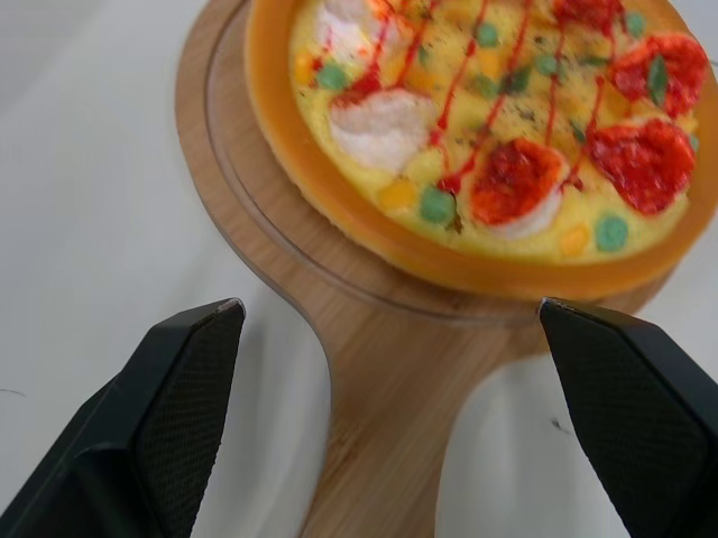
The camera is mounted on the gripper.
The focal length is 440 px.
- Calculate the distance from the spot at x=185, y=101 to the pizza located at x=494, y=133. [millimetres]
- 103mm
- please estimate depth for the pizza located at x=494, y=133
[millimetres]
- 135mm
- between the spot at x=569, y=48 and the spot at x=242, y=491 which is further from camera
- the spot at x=569, y=48
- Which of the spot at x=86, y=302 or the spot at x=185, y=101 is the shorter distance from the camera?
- the spot at x=86, y=302
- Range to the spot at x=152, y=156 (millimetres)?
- 140mm
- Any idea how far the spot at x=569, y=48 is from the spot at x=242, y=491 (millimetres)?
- 176mm
